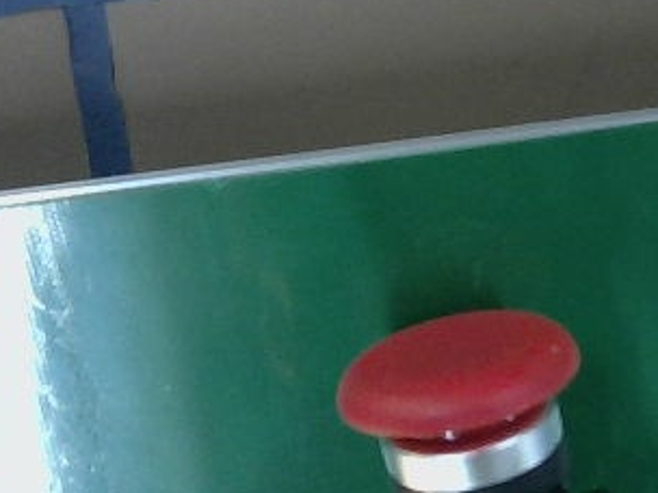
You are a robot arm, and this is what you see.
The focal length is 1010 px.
please estimate depth for the point at (204, 113)

24.6 centimeters.

What is the distance between the camera and the point at (531, 180)?

17.1 centimeters.

Is the point at (68, 167) at a shallower depth than the point at (518, 297)?

No.

